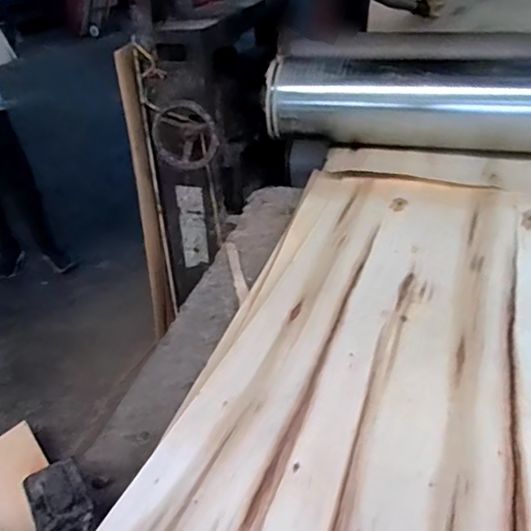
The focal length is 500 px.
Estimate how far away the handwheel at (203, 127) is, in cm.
120.1
